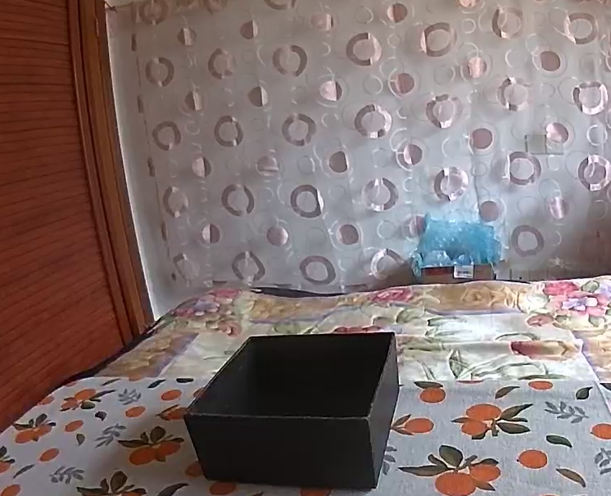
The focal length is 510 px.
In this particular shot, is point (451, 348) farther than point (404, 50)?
No

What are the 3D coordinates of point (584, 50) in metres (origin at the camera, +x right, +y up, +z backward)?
(1.120, 0.902, -1.788)

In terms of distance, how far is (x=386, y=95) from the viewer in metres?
2.066

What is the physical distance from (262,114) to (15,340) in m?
1.487

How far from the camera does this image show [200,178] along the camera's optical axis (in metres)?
2.331

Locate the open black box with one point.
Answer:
(298, 409)

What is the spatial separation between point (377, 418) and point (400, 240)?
6.304 ft

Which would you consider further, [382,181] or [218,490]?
[382,181]

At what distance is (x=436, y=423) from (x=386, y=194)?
186.2 cm

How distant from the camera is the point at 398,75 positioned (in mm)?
2037

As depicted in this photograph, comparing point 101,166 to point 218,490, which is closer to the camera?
point 218,490

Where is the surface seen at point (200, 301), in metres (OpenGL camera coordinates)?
(-0.337, -0.164, -1.592)

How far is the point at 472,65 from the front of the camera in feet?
6.396

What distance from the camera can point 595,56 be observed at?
1.780 metres

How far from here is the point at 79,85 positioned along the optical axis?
4.339 feet

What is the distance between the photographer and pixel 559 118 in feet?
6.174

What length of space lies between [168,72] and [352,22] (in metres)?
0.866

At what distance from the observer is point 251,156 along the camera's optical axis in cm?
225.0
